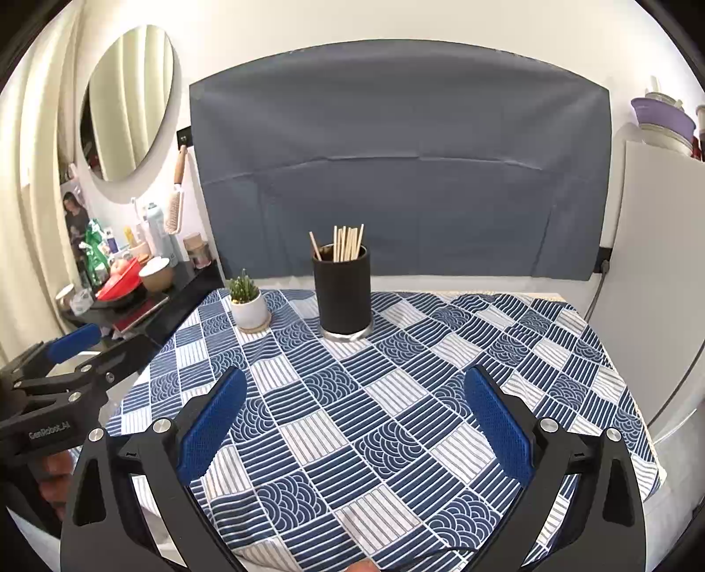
Work out how far the surface at (454,224) is from the camera's viewpoint. (in meters) A rough figure will do. Just the number. Answer: 0.62
Answer this for the image: the surface at (135,346) closer to the camera than the surface at (122,317)? Reply YES or NO. Answer: YES
From where the camera sits, does the surface at (340,313) lie nearer than the surface at (521,395)? Reply YES or NO. Answer: NO
Need depth of the surface at (314,254) from the camera. (in meters) A rough figure will do. Just the number. Answer: 0.49
Tell me the distance from the viewpoint to the surface at (406,276). (in meters) A rough figure will do. Just the number. Answer: 0.71
